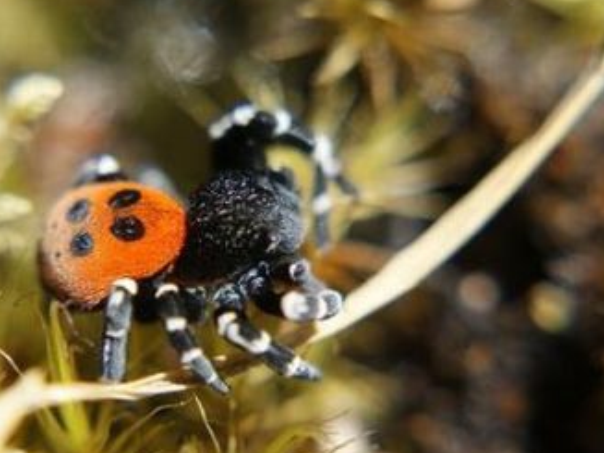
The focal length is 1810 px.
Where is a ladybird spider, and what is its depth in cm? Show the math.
Location: (198, 248)
Opposite edges: (47, 285), (353, 193)
Apparent span = √((353 - 47)² + (285 - 193)²) = 320 px
Physical span ≈ 1.1 cm
Depth = focal length × physical span / apparent span = 1810 × 1.1 / 320 = 6.2 cm
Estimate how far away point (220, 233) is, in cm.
5.9
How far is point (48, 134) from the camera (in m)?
0.073
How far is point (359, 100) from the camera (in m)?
0.070
